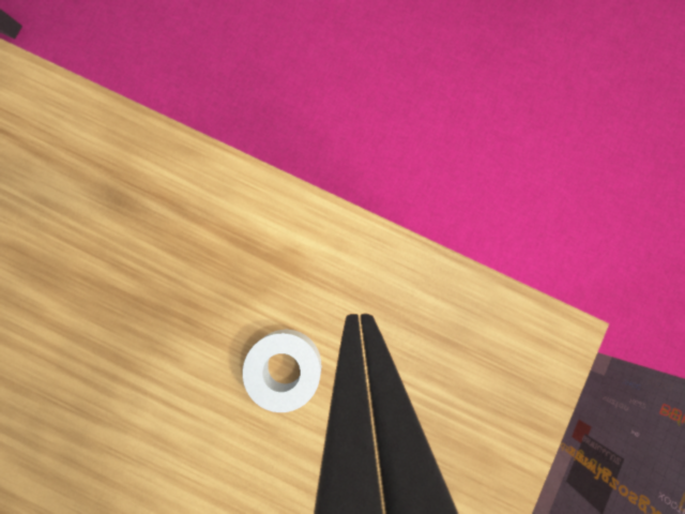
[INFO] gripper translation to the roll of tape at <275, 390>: Left: 2.5in, then down: 4.5in, then forward: 2.7in
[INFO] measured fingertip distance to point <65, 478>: 12.5in
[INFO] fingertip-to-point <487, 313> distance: 7.0in
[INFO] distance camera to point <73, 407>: 10.1in
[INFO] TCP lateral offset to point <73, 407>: Left: 9.6in
